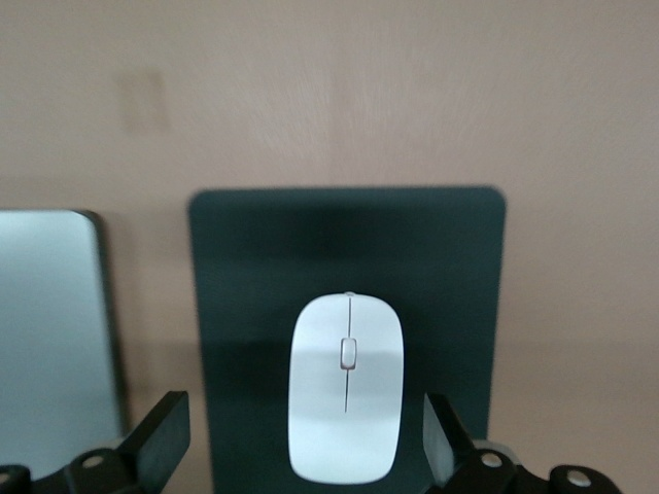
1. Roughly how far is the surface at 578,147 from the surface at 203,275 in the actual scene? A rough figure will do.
approx. 8 inches
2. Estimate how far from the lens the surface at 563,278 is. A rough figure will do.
approx. 8 inches
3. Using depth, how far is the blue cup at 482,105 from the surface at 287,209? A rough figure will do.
no blue cup in view
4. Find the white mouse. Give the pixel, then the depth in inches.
347,386, 8 inches
